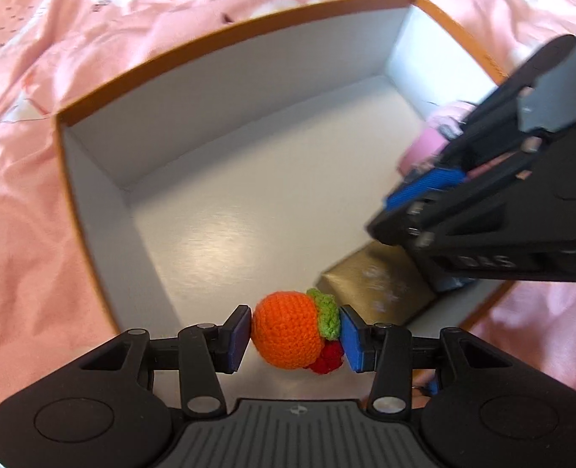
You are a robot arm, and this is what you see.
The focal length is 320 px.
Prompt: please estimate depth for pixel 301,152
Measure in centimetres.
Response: Depth: 27.1 cm.

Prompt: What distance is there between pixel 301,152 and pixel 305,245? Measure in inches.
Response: Around 3.3 in.

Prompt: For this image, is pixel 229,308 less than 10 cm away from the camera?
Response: No.

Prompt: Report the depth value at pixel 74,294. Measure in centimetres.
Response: Somewhere near 19.7 cm.

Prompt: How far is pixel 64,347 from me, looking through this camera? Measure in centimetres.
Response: It's roughly 18.0 cm from the lens.

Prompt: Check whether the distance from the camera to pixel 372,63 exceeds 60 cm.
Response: No.

